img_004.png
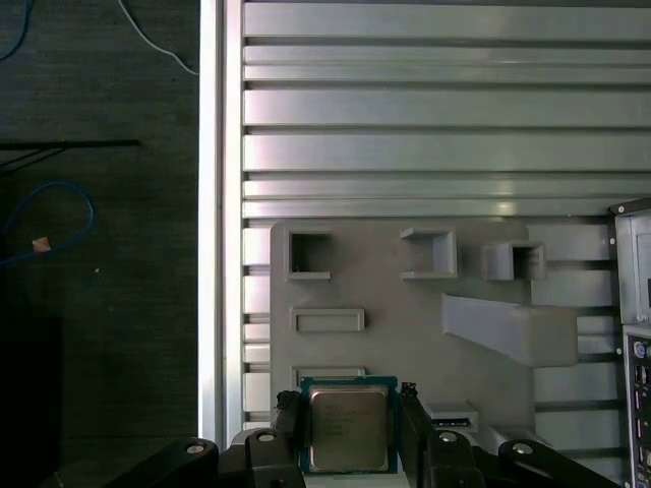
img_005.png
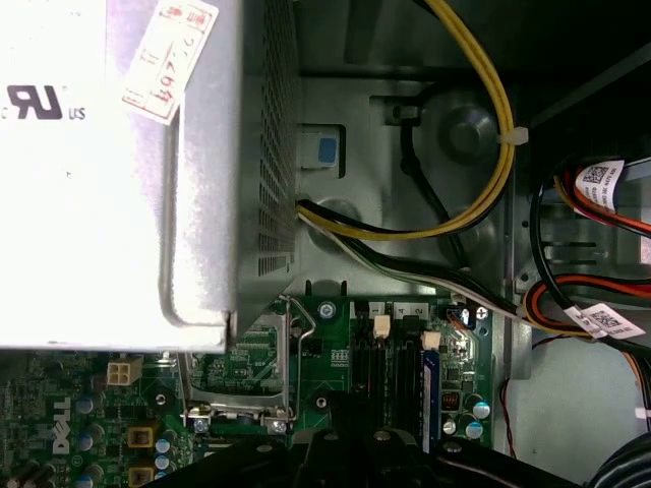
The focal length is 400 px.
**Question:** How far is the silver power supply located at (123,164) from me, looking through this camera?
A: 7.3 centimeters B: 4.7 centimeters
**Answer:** B: 4.7 centimeters

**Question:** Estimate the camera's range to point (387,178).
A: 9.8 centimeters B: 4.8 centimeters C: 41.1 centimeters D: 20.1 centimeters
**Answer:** D: 20.1 centimeters

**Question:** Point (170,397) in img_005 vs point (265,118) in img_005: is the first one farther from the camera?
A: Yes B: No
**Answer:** A: Yes

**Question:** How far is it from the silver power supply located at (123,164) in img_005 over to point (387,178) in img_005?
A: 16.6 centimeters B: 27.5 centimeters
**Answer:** A: 16.6 centimeters

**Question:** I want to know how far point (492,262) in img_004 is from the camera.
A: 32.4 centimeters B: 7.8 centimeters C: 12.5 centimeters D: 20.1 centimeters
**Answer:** A: 32.4 centimeters

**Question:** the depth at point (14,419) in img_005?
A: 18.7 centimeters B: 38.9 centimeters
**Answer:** A: 18.7 centimeters

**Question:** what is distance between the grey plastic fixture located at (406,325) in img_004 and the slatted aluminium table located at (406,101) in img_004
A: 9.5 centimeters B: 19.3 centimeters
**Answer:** B: 19.3 centimeters

